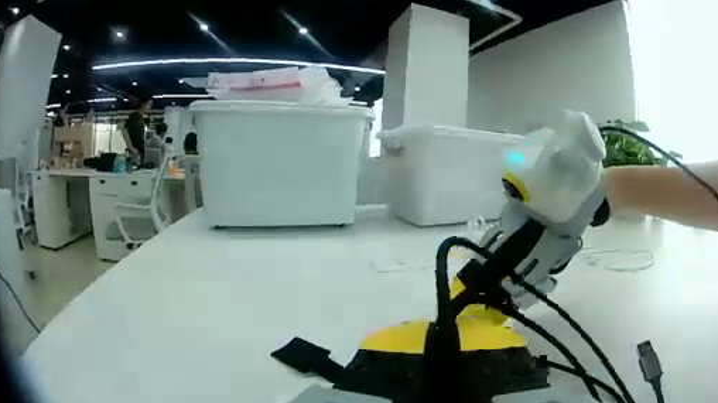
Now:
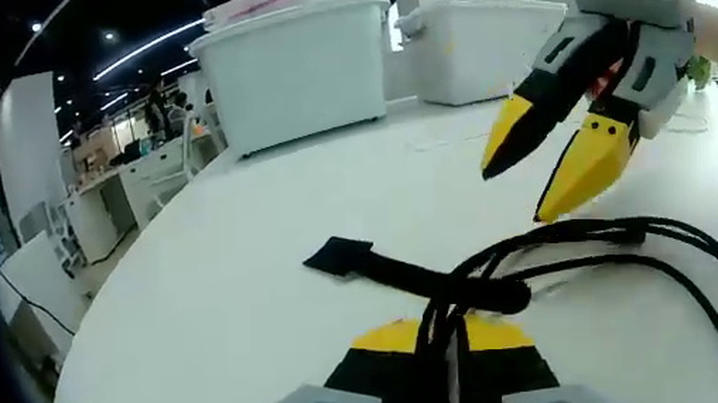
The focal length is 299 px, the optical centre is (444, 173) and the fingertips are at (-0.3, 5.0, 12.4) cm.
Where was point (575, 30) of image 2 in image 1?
[506, 226]
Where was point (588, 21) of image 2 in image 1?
[515, 219]
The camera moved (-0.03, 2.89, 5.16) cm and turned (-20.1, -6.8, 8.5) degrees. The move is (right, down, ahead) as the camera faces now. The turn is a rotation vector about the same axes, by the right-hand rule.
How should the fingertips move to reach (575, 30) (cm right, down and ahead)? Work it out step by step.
In image 1: (506, 226)
Lens distortion: too large to triangulate
Estimated depth ~ 16.1 cm
Right of the camera ~ 8.4 cm
Down from the camera ~ -9.1 cm
Offset = (right, down, depth) - fingertips = (8.4, -9.1, 16.1) - (-0.3, 5.0, 12.4) = (8.7, -14.1, 3.7) cm
Between the fingers? no
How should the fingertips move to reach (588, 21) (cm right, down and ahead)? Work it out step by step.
In image 1: (515, 219)
Lens distortion: too large to triangulate
Estimated depth ~ 15.8 cm
Right of the camera ~ 9.3 cm
Down from the camera ~ -9.8 cm
Offset = (right, down, depth) - fingertips = (9.3, -9.8, 15.8) - (-0.3, 5.0, 12.4) = (9.6, -14.8, 3.4) cm
Between the fingers? no
